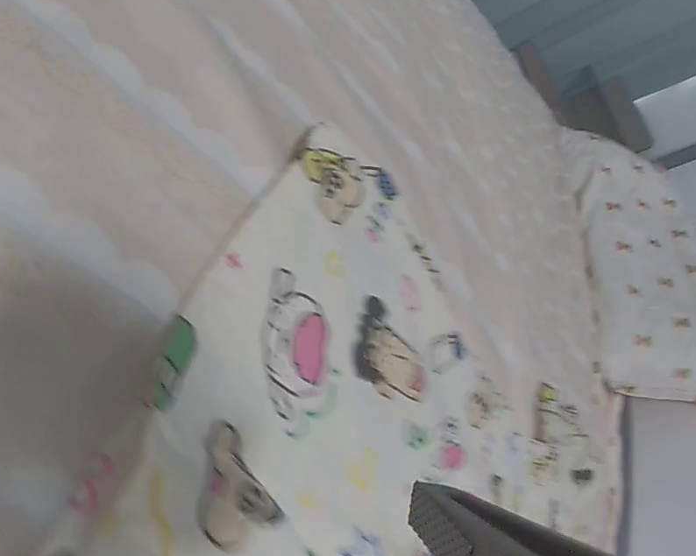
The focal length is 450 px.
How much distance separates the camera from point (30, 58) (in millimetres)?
126

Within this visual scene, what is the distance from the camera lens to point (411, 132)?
1.213 ft

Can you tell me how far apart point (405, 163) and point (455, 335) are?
0.128 metres

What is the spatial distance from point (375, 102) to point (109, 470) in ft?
0.988

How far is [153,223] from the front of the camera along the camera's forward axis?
155mm

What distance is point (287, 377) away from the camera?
0.594ft

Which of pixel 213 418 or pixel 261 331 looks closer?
pixel 213 418

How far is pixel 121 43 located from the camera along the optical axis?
0.532 feet

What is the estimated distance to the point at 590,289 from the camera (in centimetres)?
92.7

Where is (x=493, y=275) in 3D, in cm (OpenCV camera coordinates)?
(13.3, -0.2, 42.9)

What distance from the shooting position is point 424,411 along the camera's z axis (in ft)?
0.844

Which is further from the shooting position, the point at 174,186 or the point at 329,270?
the point at 329,270

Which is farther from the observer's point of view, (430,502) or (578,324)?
(578,324)

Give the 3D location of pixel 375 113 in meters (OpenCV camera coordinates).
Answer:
(0.024, -0.119, 0.329)

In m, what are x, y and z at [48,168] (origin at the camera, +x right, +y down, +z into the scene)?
(-0.097, -0.038, 0.126)

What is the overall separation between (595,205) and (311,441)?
3.374ft

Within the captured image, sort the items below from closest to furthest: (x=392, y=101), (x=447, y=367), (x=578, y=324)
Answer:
1. (x=447, y=367)
2. (x=392, y=101)
3. (x=578, y=324)

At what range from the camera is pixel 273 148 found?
0.721 ft

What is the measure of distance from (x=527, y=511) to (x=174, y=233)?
1.294ft

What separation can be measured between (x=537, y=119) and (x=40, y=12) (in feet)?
3.395

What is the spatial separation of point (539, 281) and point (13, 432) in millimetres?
593

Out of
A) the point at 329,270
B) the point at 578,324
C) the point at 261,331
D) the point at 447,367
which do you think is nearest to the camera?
the point at 261,331

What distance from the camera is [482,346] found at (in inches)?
14.63
